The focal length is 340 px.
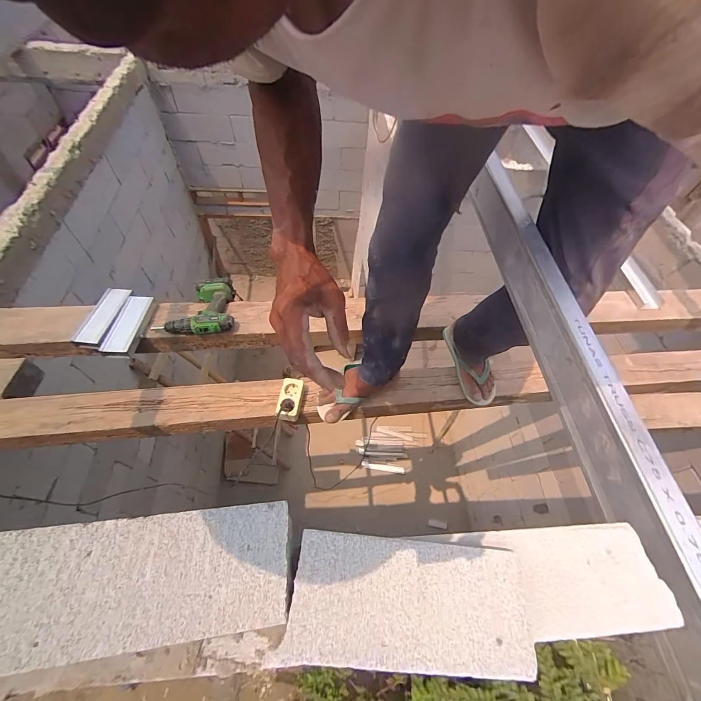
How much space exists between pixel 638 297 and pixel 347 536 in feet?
4.64

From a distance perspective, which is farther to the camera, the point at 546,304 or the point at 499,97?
the point at 546,304

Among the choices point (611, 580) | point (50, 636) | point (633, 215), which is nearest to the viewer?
point (50, 636)

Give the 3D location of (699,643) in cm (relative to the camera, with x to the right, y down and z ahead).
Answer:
(27.7, 23.3, 26.9)

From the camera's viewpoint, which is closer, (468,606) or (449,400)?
(468,606)

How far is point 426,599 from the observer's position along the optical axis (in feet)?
0.78

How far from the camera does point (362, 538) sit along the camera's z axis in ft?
0.83

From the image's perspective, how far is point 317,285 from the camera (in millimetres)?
373

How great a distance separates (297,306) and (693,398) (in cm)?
134.6

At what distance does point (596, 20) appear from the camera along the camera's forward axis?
11.3 cm

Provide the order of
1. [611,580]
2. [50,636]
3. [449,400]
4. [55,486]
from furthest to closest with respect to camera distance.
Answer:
[55,486] > [449,400] > [611,580] > [50,636]

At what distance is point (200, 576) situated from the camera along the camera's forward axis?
0.23 metres

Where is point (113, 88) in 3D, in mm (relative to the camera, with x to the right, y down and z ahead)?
(-1269, -1405, 1815)

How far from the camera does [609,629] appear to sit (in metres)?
0.26

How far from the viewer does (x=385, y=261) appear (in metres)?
0.58

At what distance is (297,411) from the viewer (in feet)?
2.82

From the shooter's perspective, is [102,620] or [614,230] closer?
[102,620]

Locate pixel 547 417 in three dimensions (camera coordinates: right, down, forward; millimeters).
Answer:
(1402, 479, 2415)

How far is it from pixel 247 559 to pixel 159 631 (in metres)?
0.06

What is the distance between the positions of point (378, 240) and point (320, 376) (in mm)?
324

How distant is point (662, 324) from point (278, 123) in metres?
1.38

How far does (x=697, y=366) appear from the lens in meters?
1.07

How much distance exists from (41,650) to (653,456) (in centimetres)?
49.0
